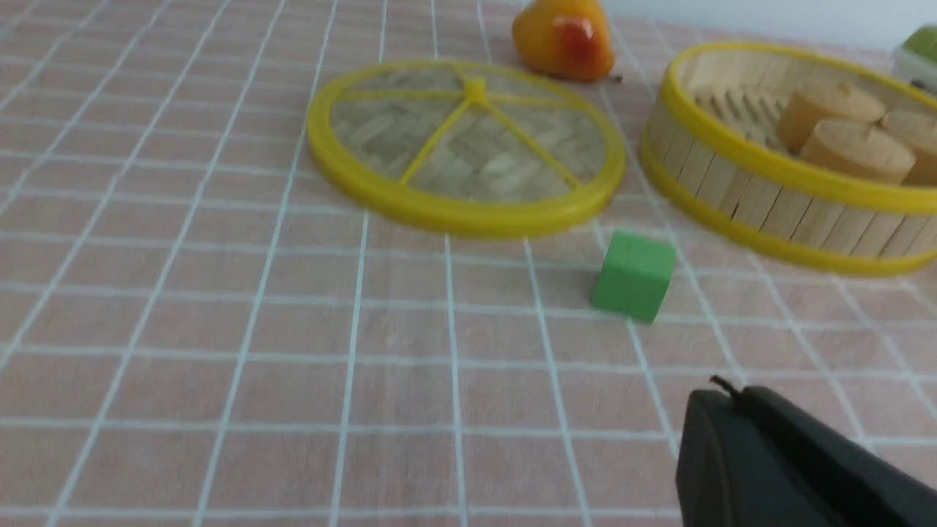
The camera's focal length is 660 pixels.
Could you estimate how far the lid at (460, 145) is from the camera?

41.9 cm

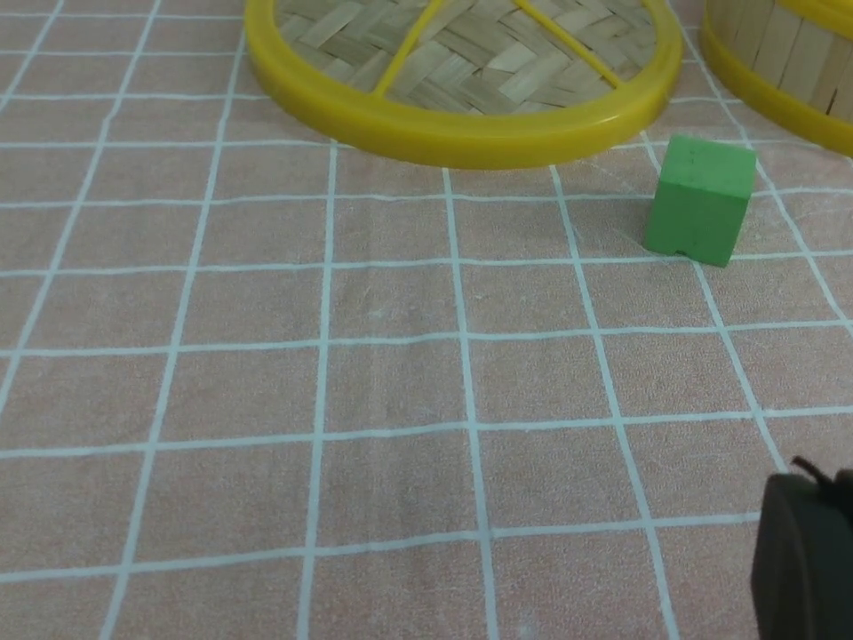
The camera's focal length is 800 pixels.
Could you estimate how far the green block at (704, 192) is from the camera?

30.3 cm

